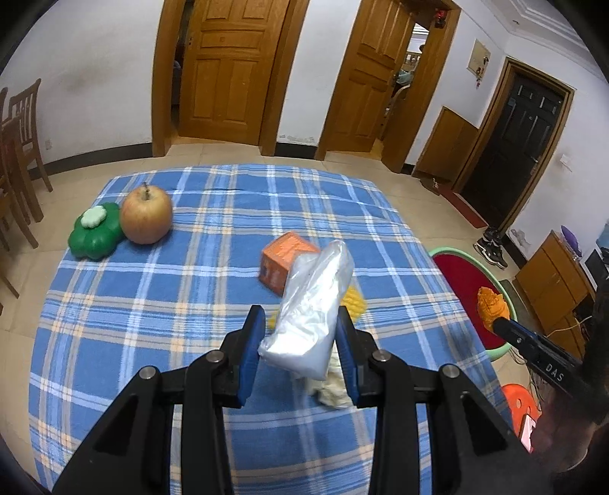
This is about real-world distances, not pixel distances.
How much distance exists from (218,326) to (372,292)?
176mm

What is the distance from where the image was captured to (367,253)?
1.033 feet

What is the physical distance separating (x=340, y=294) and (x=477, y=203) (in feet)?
10.05

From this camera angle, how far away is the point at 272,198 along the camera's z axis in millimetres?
352

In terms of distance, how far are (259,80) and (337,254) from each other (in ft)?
6.31

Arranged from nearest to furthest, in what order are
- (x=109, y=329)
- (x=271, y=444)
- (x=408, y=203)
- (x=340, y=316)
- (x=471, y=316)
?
1. (x=340, y=316)
2. (x=271, y=444)
3. (x=109, y=329)
4. (x=471, y=316)
5. (x=408, y=203)

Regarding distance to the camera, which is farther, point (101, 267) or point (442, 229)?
point (442, 229)

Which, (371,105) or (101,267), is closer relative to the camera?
(101,267)

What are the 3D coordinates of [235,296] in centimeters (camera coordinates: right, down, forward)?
(-6.6, 4.4, 22.4)

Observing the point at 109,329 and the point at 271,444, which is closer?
the point at 271,444

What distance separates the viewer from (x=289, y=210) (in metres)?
0.34

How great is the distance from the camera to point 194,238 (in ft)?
0.86

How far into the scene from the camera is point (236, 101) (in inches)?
62.33

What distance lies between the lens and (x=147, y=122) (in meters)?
1.24

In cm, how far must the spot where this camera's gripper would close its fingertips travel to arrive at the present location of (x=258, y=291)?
11.3

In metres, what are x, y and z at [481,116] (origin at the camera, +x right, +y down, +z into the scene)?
(2.084, -1.573, 1.758)

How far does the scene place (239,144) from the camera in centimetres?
182.0

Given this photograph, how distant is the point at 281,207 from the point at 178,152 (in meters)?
1.70

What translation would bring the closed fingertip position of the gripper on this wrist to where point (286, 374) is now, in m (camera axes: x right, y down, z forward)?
(-0.013, 0.069, 0.049)

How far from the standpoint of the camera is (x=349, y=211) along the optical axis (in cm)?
37.2

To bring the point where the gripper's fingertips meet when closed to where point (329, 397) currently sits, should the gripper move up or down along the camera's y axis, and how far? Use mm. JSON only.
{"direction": "down", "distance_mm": 76}

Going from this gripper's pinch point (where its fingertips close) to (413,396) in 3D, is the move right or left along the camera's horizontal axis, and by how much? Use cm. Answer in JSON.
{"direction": "right", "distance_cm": 3.2}

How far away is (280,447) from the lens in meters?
0.13

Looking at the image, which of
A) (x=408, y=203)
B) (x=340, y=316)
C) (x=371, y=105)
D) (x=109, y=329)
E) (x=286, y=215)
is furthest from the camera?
(x=371, y=105)

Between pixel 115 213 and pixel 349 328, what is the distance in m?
0.30

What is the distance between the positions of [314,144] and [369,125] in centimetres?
83.7

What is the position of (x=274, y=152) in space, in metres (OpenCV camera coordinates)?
(-0.220, -0.805, 1.762)
